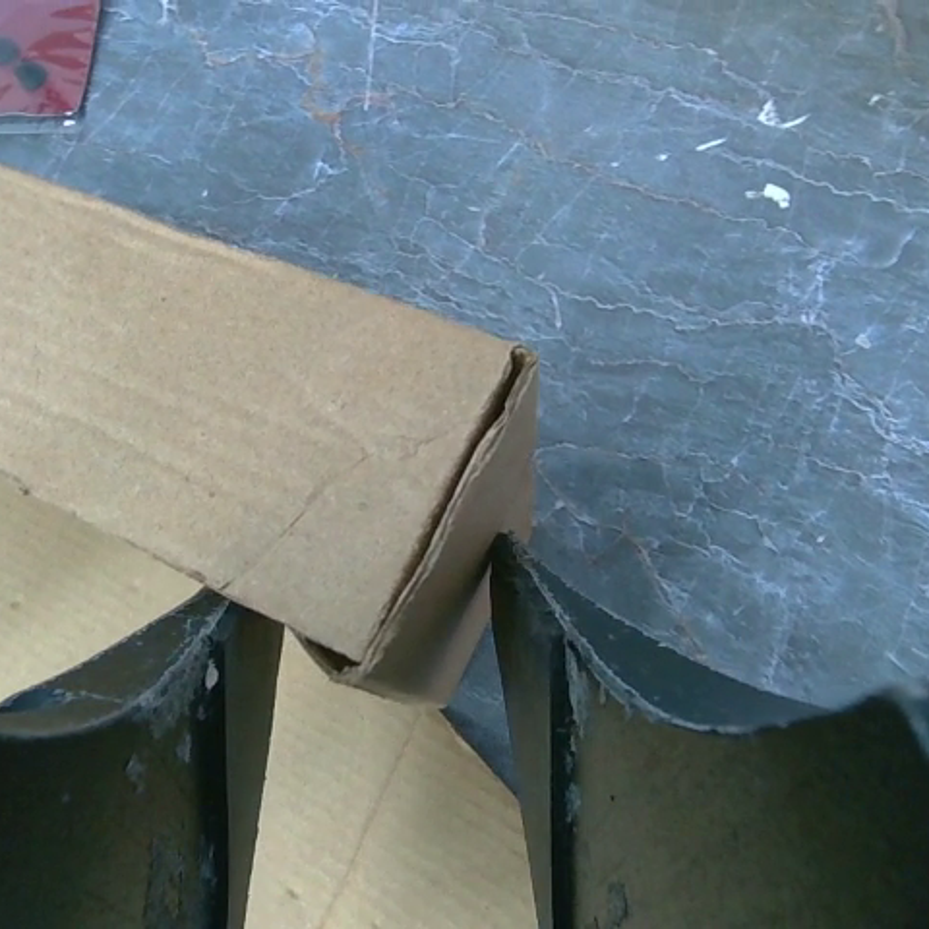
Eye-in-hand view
tool tip to the red packet @ (x=6, y=62), distance please
Reply in plain English.
Answer:
I'd put it at 24.5 cm.
Lateral shift needed to align the end effector with the cardboard @ (x=312, y=444)? Reply in plain English.
Answer:
Best guess: 1.0 cm to the left.
From the camera, how far is the cardboard @ (x=312, y=444)? Reply in plain English.
Answer:
Maybe 10.8 cm.
